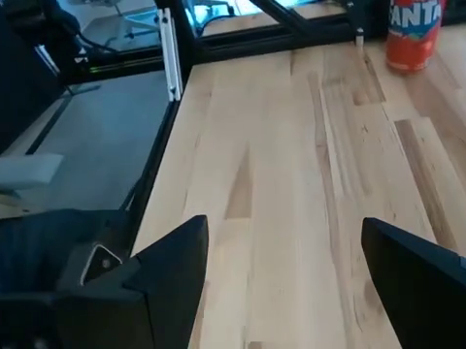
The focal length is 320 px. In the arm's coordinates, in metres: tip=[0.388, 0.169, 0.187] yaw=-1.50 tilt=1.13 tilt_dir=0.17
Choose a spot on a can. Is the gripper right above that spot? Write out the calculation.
Can: pixel (415, 24)
Spot straight below the gripper: below the image
Error right in the image ≈ 0.167 m
Error up in the image ≈ 0.359 m
Image right, in the arm's axes = (cos(yaw), sin(yaw)) = (cos(-1.50), sin(-1.50)) = (0.071, -0.997)
Image up, in the arm's axes = (-sin(yaw), cos(yaw)) = (0.997, 0.071)
Move = error right * image right + error up * image up = 0.167 * (0.071, -0.997) + 0.359 * (0.997, 0.071) = (0.370, -0.141) m
Goal = tip + move = (0.388, 0.169) + (0.370, -0.141) = (0.758, 0.028) m
Distance to move = sqrt(0.370^2 + (-0.141)^2) = 0.396 m
Lined up (within 0.02 m)? 0.396 >= 0.02, so no
